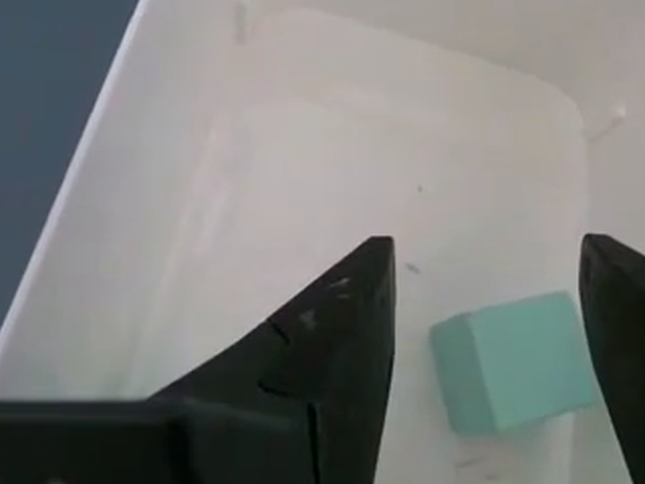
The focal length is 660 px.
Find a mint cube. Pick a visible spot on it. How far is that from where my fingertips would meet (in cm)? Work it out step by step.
Where the fingertips would meet: pixel (483, 273), depth ≈ 11.0 cm
Mint cube: pixel (517, 366), depth ≈ 16.0 cm
Ahead = object depth - fingertip depth = 16.0 - 11.0 = 5.0 cm
Right of the fingertips ≈ 1.3 cm
Down from the fingertips ≈ 3.2 cm
Distance = √(ahead² + right² + down²) = √(5.0² + 1.3² + 3.2²) = 6.1 cm
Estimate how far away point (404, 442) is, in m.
0.176
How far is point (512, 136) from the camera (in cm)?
22.0
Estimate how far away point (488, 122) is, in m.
0.220
